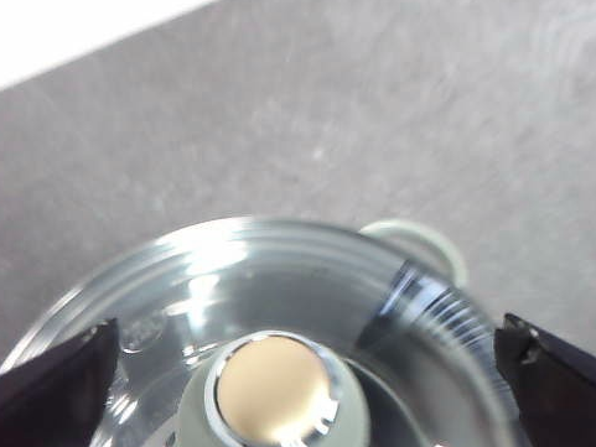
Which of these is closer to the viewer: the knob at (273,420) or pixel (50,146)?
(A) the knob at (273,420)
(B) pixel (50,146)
A
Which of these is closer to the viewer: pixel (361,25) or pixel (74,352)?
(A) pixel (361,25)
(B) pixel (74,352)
B
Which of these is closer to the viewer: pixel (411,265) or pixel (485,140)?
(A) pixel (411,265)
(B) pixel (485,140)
A
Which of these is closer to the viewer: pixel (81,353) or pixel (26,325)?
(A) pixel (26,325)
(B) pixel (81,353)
B
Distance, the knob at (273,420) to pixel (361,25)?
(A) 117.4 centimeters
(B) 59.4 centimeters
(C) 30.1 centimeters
B
